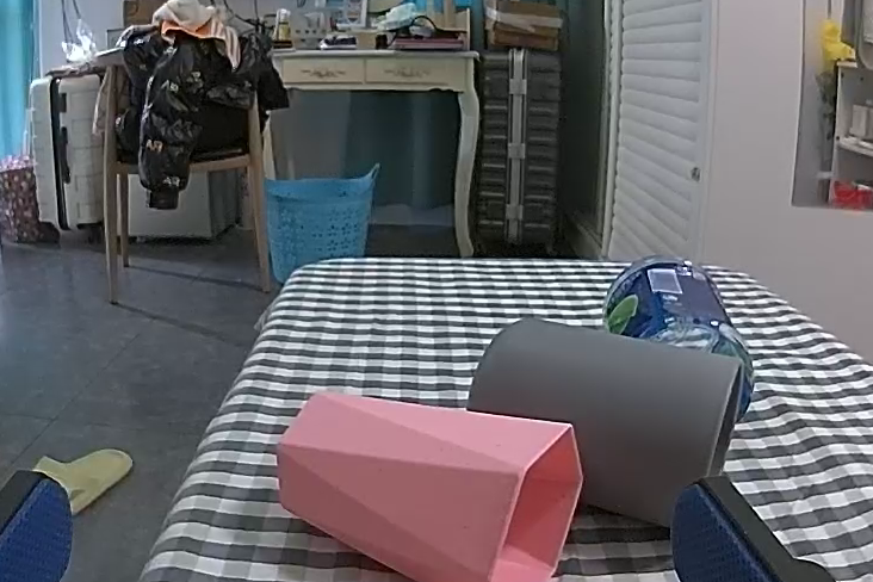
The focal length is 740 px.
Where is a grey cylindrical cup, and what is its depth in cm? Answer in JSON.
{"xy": [650, 410], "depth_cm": 24.7}
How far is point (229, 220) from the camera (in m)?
2.758
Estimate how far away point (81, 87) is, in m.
2.520
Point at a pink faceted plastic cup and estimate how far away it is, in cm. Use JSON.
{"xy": [465, 501], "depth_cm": 21.0}
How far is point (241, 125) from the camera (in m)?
1.982
